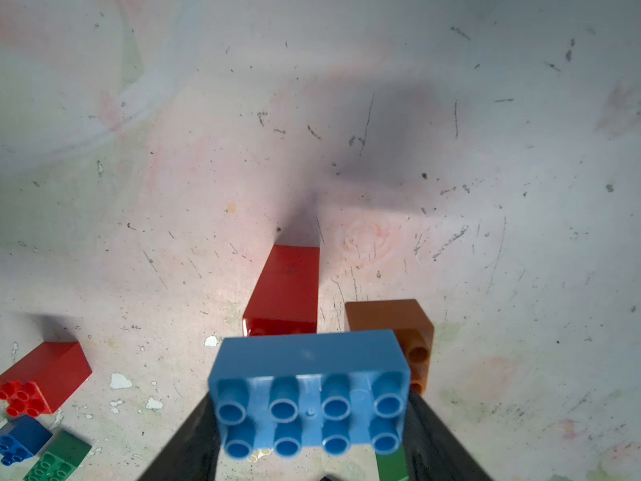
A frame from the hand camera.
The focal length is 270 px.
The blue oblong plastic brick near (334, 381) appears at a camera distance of 3 in.
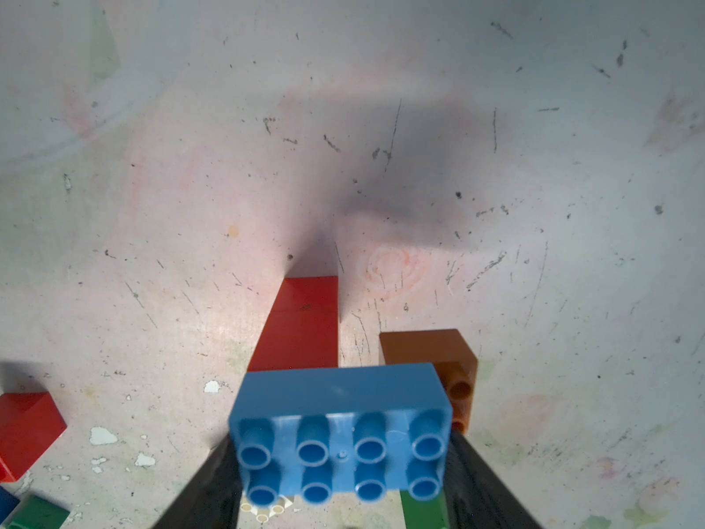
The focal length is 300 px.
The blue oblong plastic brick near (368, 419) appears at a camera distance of 3 in.
